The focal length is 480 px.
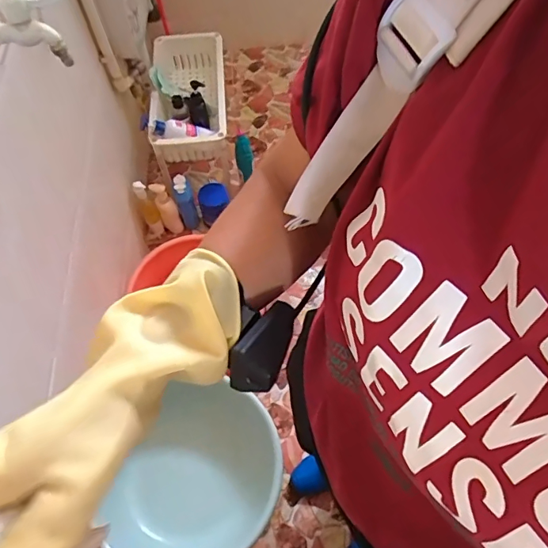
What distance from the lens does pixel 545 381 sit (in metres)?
0.202

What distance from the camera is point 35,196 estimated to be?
1.221 meters

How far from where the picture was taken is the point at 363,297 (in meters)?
0.248

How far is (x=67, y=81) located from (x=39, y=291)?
0.554 m

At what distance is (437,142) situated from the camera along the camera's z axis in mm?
201

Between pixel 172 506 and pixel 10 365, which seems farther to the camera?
pixel 10 365

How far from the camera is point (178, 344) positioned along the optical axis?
0.291 meters

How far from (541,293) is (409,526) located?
230 mm

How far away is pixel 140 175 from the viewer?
161.5 cm

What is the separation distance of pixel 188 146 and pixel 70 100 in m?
0.320

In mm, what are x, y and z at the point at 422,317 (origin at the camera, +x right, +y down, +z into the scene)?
(72, 21, 231)

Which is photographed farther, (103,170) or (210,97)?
(210,97)

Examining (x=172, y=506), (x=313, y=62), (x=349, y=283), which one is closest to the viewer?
(x=349, y=283)

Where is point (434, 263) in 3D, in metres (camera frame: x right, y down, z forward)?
(0.075, -0.005, 0.222)

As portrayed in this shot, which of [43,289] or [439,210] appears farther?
[43,289]

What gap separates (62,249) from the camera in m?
1.342

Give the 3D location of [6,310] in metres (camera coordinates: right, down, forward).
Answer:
(-0.694, 0.096, 1.240)

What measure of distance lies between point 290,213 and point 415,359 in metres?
0.129

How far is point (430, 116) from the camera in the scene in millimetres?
206

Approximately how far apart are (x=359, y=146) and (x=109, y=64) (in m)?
1.222

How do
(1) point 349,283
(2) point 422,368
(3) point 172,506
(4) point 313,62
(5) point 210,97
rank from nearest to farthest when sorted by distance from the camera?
(2) point 422,368 < (1) point 349,283 < (4) point 313,62 < (3) point 172,506 < (5) point 210,97

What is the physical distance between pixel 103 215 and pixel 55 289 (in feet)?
0.833

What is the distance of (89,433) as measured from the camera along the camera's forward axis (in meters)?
0.241
